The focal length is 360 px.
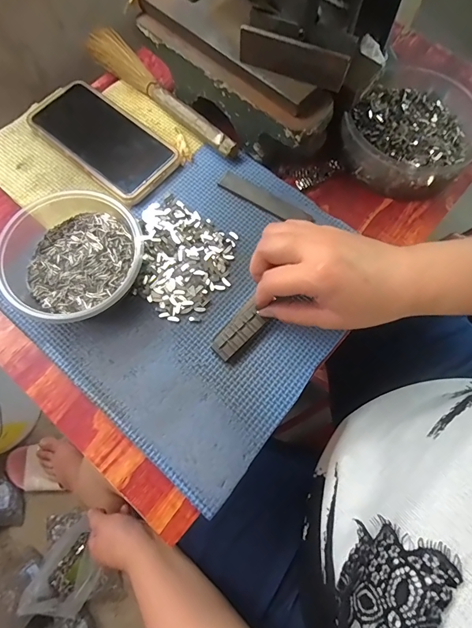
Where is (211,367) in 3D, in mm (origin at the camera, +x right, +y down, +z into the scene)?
(-21, 46, 307)

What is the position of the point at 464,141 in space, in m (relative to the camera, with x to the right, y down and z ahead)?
(0.242, -0.184, 0.386)

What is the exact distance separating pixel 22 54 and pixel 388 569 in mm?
667

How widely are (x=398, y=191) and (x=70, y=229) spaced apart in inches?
12.54

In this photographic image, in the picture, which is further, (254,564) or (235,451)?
(254,564)

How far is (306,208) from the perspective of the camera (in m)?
0.359

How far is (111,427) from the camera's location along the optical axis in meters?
0.300

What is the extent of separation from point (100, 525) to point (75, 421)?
0.206 m

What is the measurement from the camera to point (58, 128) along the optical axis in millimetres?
374

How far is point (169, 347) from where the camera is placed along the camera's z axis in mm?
312

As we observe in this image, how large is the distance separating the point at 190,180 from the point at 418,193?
0.753 ft

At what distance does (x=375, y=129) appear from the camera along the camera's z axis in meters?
0.369

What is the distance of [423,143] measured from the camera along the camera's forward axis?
0.357 metres

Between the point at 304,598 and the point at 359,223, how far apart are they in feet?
1.243

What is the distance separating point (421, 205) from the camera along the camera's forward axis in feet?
1.219

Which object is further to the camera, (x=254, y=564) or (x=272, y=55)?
(x=254, y=564)

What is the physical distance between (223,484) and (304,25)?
36.9 cm

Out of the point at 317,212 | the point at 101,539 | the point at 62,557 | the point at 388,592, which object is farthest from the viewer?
the point at 62,557

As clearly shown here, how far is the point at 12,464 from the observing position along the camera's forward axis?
863mm

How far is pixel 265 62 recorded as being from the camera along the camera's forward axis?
12.06 inches

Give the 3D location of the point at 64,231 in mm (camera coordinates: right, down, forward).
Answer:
(-152, -74, 323)

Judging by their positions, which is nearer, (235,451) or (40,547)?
(235,451)

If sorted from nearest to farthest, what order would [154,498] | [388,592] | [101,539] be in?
[388,592] < [154,498] < [101,539]
